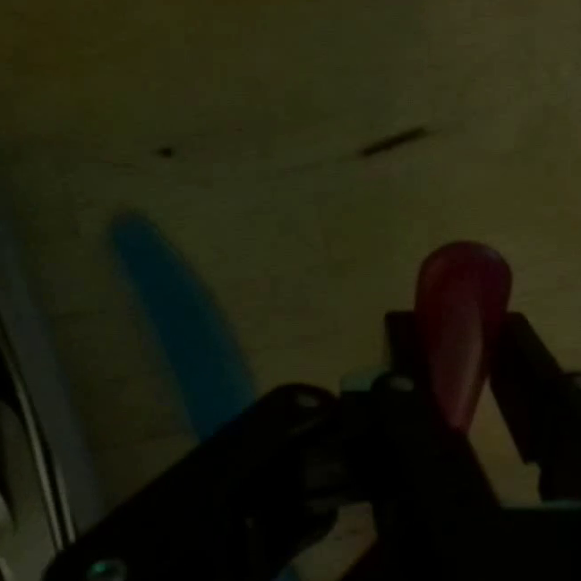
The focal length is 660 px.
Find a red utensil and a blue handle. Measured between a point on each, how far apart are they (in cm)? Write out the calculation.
Red utensil: at (457, 357), depth: about 15.4 cm
Blue handle: at (175, 320), depth: about 20.5 cm
Offset in the image plane: about 7.9 cm
Depth offset = 20.5 - 15.4 = 5.1 cm
Total distance = sqrt(offset in the image plane^2 + depth offset^2) = sqrt(7.9^2 + 5.1^2) = 9.4 cm
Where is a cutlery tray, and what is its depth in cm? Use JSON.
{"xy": [32, 348], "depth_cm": 15.8}
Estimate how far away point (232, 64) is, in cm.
18.3
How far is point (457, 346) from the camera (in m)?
0.154
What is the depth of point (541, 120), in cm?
19.8
